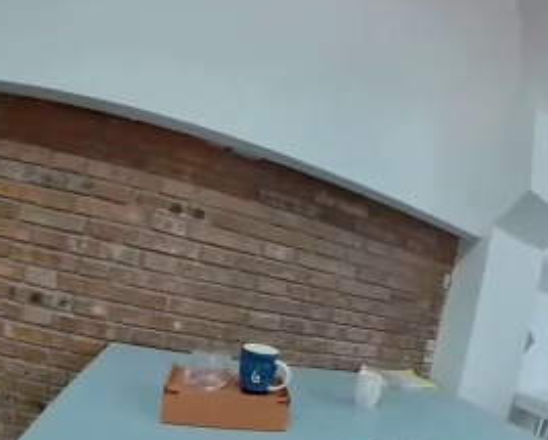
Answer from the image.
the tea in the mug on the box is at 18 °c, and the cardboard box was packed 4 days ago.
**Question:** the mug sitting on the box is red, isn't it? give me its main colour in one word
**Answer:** blue

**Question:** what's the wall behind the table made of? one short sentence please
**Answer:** the wall behind the table is made of brick.

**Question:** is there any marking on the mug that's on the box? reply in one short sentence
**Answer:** it has a white number 6 on its side.

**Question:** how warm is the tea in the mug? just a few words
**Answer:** it's at 18 °c

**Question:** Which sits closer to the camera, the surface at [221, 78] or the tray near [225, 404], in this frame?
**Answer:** tray near [225, 404]

